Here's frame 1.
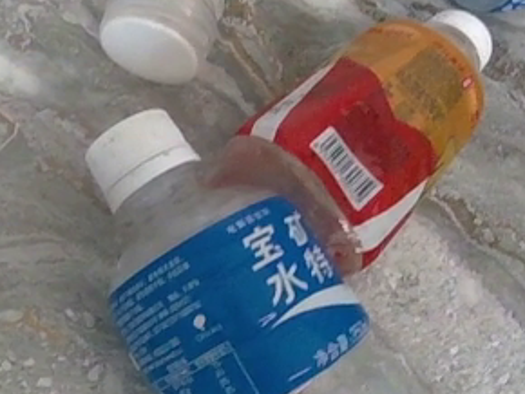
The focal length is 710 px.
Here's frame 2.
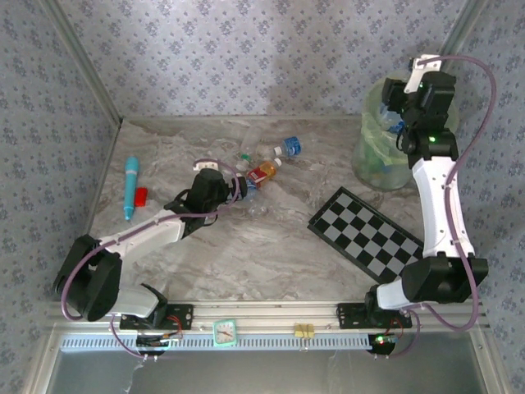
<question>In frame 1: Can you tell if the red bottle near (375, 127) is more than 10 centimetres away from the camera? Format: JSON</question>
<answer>{"result": true}</answer>
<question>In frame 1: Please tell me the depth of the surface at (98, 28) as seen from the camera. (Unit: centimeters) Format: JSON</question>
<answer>{"result_cm": 26.8}</answer>
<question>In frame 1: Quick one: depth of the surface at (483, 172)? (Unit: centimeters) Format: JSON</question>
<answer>{"result_cm": 32.3}</answer>
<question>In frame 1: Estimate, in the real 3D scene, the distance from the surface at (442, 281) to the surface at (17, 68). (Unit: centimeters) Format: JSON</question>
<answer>{"result_cm": 18.2}</answer>
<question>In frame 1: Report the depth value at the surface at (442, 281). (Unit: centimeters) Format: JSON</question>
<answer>{"result_cm": 29.0}</answer>
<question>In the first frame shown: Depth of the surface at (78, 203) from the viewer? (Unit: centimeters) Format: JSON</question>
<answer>{"result_cm": 23.8}</answer>
